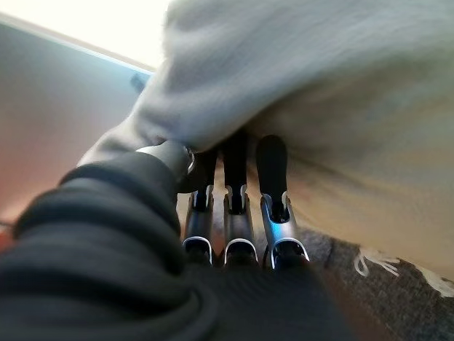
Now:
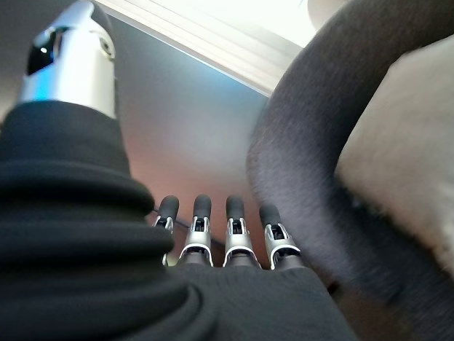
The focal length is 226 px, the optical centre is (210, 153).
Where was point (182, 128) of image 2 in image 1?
[91, 131]
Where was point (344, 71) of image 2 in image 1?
hidden
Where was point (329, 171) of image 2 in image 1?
hidden
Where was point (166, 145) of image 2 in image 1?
[75, 154]
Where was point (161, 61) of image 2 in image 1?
[42, 53]
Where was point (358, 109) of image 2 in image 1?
hidden
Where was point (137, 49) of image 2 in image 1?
[5, 41]
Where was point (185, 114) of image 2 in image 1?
[91, 114]
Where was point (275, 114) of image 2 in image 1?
hidden
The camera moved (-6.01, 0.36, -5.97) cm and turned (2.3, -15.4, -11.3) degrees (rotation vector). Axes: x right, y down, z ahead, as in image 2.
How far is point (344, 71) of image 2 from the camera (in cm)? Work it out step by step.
Same point in image 1: hidden, so can't triangulate
Depth by eye: about 73.6 cm
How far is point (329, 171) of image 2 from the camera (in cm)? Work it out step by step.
Same point in image 1: hidden, so can't triangulate
Depth by eye: about 74.1 cm
